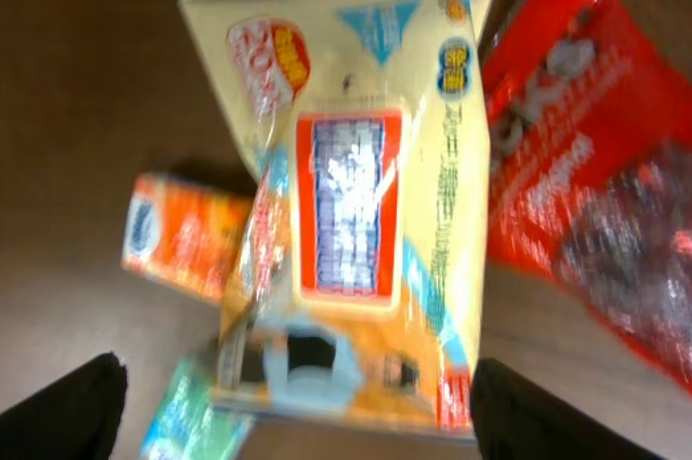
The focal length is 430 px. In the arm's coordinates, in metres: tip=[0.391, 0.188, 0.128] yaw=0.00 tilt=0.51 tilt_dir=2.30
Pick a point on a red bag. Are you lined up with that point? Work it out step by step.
Red bag: pixel (606, 130)
Where the gripper would land: (377, 287)
Offset right in the image ≈ 0.082 m
Offset up in the image ≈ 0.064 m
Image right, in the arm's axes = (cos(yaw), sin(yaw)) = (cos(0.00), sin(0.00)) = (1.000, 0.000)
Image up, in the arm's axes = (-sin(yaw), cos(yaw)) = (0.000, 1.000)
Move = offset right · image right + offset up · image up = 0.082 · (1.000, 0.000) + 0.064 · (0.000, 1.000) = (0.082, 0.064) m
Goal = tip + move = (0.391, 0.188) + (0.082, 0.064) = (0.473, 0.252) m
Distance to move = √(0.082² + 0.064²) = 0.104 m
Lined up (within 0.02 m)? 0.104 ≥ 0.02, so no
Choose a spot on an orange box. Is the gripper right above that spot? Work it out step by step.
Orange box: pixel (185, 224)
Where the gripper would land: (377, 287)
Offset right in the image ≈ -0.104 m
Offset up in the image ≈ 0.025 m
Image right, in the arm's axes = (cos(yaw), sin(yaw)) = (cos(0.00), sin(0.00)) = (1.000, 0.000)
Image up, in the arm's axes = (-sin(yaw), cos(yaw)) = (0.000, 1.000)
Move = offset right · image right + offset up · image up = -0.104 · (1.000, 0.000) + 0.025 · (0.000, 1.000) = (-0.104, 0.025) m
Goal = tip + move = (0.391, 0.188) + (-0.104, 0.025) = (0.287, 0.213) m
Distance to move = √((-0.104)² + 0.025²) = 0.107 m
Lined up (within 0.02 m)? 0.107 ≥ 0.02, so no
